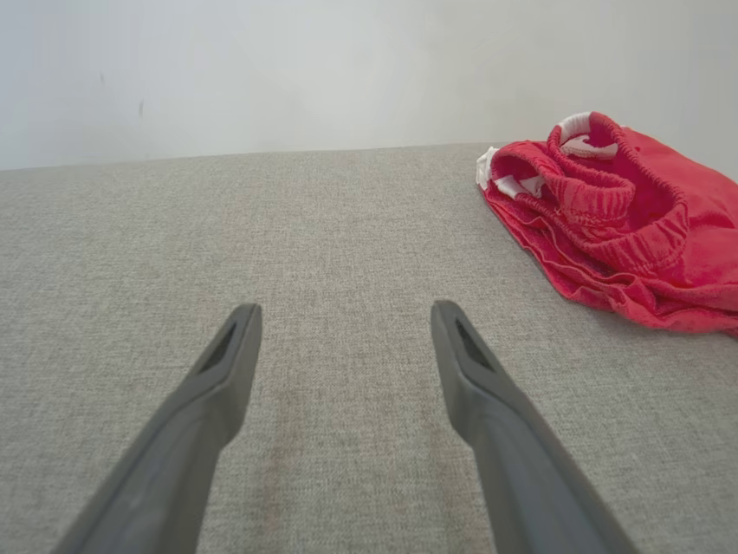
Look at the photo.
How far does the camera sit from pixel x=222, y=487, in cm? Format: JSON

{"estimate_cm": 12.7}

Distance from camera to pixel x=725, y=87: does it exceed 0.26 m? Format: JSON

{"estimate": true}

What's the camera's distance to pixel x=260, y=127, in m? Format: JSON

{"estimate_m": 0.525}

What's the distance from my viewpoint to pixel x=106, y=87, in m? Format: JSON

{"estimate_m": 0.484}

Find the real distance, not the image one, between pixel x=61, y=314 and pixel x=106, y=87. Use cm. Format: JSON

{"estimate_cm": 41.3}

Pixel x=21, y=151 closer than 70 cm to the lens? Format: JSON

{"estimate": true}

